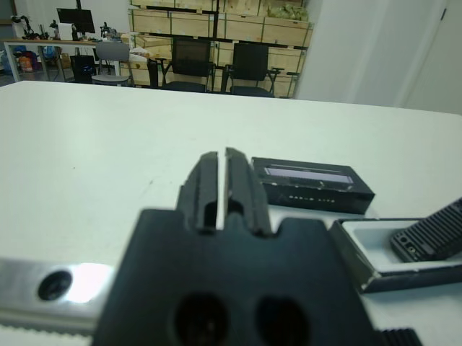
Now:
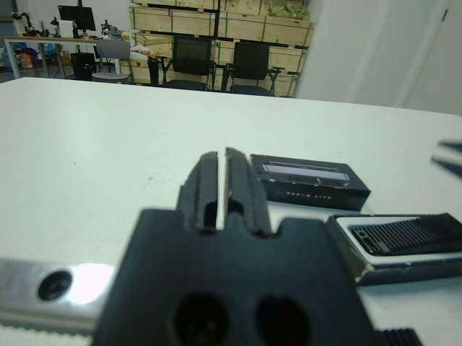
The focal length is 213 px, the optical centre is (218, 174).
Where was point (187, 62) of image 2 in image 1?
[186, 63]
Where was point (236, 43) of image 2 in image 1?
[235, 44]
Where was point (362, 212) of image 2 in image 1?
[366, 215]
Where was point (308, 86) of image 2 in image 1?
[308, 87]
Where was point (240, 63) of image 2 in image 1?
[239, 64]
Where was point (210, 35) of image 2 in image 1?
[209, 37]
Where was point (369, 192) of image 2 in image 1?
[373, 195]
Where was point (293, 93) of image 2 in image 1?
[293, 93]
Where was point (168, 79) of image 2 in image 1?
[168, 81]
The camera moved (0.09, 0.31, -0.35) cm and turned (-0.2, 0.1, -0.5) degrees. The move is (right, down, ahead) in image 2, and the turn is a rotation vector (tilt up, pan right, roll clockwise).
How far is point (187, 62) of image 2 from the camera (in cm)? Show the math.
In image 1: (186, 63)
Lens distortion: small
Without the rotation = (186, 63) rotated by (0.2, -0.1, 0.5) degrees = (187, 62)
Parallax in x = 187 - 187 = 0 px, too small to triangulate
Estimated depth ≈ 242.0 cm
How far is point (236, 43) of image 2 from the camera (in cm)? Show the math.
In image 1: (235, 44)
Lens distortion: small
Without the rotation = (235, 44) rotated by (0.2, -0.1, 0.5) degrees = (236, 43)
Parallax in x = 236 - 236 = 0 px, too small to triangulate
Estimated depth ≈ 229.9 cm
